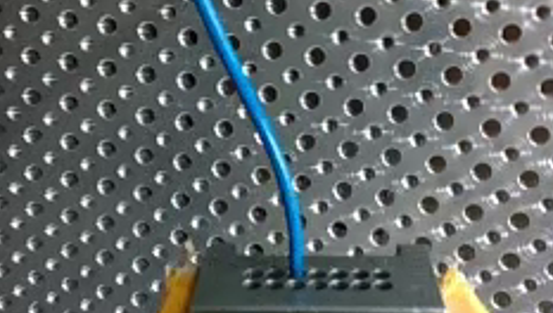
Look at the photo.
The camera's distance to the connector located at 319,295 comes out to 11.7 cm.
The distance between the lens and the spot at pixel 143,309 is 37.9 cm.
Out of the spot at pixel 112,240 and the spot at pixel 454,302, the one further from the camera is the spot at pixel 112,240.
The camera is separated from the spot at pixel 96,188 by 36.7 cm.
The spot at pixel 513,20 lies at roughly 29.3 cm from the camera.
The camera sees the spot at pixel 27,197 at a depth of 37.9 cm.
